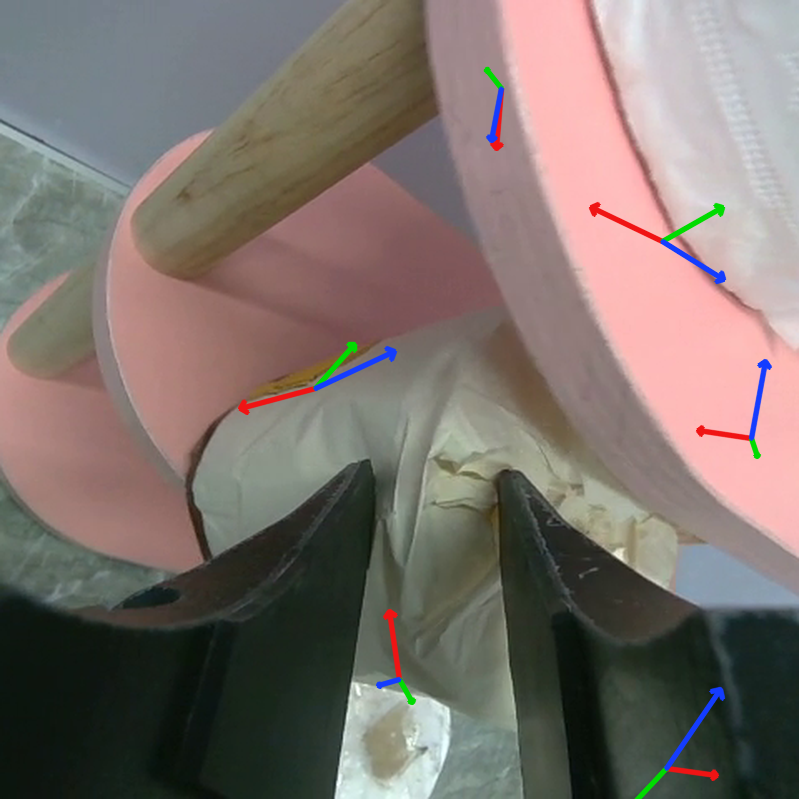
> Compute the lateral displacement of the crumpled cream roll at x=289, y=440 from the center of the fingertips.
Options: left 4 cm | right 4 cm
left 4 cm
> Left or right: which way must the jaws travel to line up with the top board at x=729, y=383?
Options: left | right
right
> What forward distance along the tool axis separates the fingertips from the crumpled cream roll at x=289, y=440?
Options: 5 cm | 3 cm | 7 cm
3 cm
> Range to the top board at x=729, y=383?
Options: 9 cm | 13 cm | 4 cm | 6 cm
13 cm
